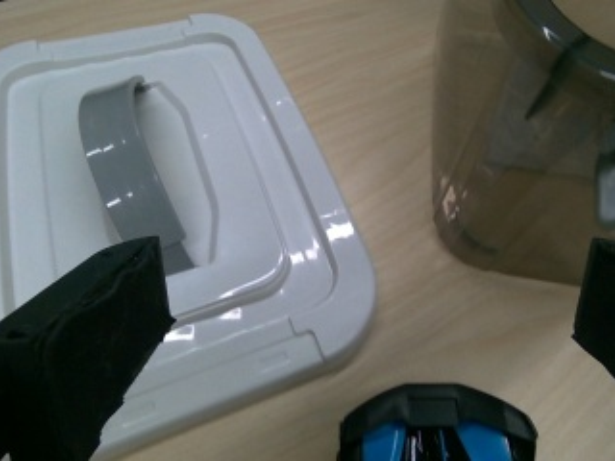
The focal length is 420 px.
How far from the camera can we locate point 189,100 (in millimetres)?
251

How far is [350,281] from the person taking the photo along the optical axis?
0.631 feet

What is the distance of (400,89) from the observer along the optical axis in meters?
0.268

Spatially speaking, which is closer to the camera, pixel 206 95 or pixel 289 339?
pixel 289 339

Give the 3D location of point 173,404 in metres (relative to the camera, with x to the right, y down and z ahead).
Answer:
(-0.053, 0.069, 0.169)

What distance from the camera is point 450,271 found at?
20.3 centimetres

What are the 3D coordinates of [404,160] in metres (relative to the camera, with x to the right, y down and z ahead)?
(0.056, -0.040, 0.238)

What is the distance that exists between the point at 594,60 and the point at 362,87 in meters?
0.191

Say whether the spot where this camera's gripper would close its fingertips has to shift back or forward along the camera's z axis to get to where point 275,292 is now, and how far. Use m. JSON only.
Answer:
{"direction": "forward", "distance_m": 0.082}

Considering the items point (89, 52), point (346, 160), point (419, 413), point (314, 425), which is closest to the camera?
point (419, 413)

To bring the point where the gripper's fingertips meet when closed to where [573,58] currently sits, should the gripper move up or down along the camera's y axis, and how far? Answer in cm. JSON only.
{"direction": "up", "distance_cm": 4.5}

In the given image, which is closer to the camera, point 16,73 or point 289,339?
point 289,339

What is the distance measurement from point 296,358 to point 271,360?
0.011 m

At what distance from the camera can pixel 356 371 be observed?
7.01 inches

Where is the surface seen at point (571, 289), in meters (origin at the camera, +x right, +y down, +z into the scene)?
(0.133, 0.029, 0.200)

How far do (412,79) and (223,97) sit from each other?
0.403ft

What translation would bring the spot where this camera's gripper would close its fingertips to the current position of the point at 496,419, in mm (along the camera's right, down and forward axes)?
(46, 56, 22)

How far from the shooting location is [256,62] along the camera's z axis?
10.39 inches

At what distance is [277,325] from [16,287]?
11.6cm

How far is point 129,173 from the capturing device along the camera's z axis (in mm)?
179

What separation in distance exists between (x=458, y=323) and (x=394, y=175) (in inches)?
3.46

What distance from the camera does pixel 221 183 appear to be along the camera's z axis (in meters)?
0.220

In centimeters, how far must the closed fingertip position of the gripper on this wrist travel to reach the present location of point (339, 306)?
7.8

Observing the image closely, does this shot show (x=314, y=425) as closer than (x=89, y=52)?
Yes

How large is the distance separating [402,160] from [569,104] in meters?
0.142

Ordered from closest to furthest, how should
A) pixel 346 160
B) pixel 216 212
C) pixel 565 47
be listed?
pixel 565 47
pixel 216 212
pixel 346 160

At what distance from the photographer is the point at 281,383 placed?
0.570 ft
